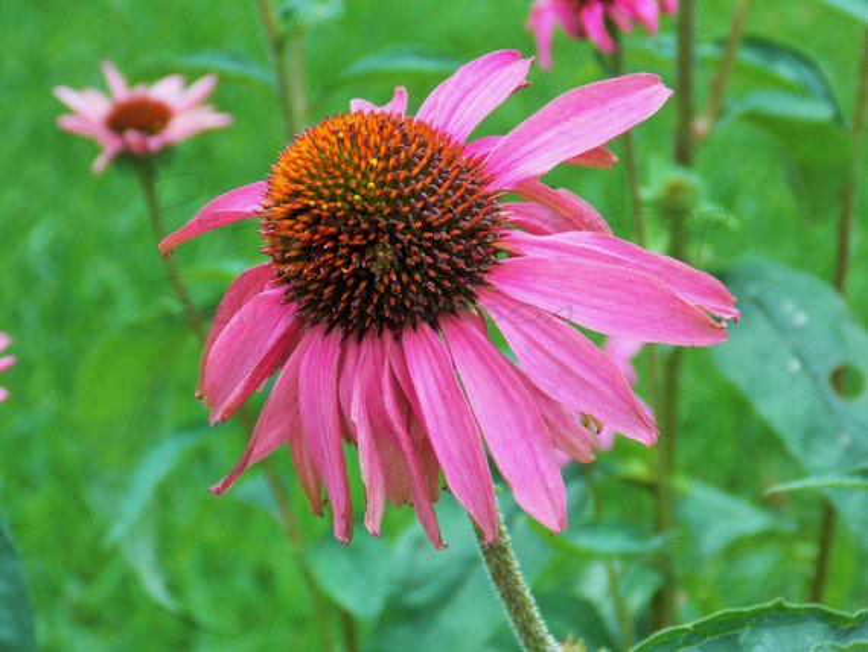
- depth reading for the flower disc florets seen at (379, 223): 286 millimetres
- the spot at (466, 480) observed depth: 263 millimetres
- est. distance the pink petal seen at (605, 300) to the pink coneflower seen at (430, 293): 28 millimetres
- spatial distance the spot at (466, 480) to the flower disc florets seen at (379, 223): 44 millimetres
